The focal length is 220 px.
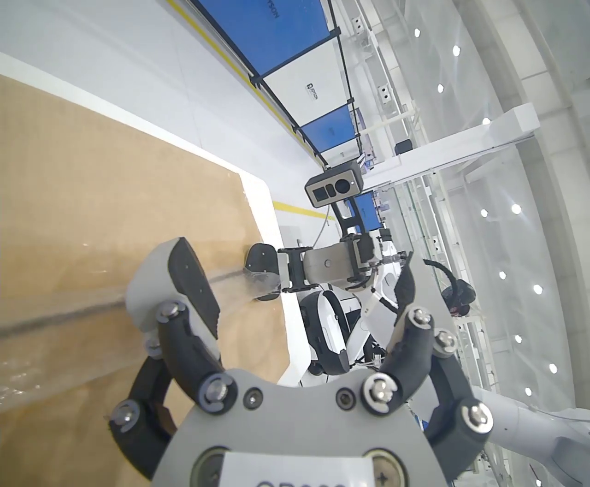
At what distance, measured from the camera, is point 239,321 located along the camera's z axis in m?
0.193

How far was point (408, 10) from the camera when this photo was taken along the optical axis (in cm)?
458.4

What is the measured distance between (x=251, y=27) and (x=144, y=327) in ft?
9.665

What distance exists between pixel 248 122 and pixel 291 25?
1.063 m

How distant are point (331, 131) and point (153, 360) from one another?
4.894m

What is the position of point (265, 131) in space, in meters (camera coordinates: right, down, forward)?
(-0.412, -1.385, 2.676)

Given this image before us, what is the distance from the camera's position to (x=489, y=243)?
5332 millimetres

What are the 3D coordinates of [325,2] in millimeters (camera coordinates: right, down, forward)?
(254, -2386, 2010)

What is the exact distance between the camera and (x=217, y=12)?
70.97 inches

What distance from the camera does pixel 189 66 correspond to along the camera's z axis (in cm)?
158.9

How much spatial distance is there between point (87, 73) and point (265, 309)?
139.4 cm

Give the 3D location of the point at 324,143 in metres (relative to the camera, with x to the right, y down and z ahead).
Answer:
(0.552, -2.194, 4.747)

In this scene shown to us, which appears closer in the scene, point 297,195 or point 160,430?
point 160,430

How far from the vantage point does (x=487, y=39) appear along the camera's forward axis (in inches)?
138.64

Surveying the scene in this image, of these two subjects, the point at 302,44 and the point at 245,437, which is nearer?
the point at 245,437

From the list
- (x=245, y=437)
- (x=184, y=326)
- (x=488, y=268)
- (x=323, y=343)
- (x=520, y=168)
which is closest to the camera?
(x=245, y=437)

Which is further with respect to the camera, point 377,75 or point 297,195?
point 377,75

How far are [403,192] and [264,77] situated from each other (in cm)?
502.1

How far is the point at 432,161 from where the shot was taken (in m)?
4.861

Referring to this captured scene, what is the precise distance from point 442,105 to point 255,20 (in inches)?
197.54

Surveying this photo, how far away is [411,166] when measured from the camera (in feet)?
16.728

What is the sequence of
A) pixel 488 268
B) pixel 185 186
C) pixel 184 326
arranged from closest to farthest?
pixel 184 326 < pixel 185 186 < pixel 488 268

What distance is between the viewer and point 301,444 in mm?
50
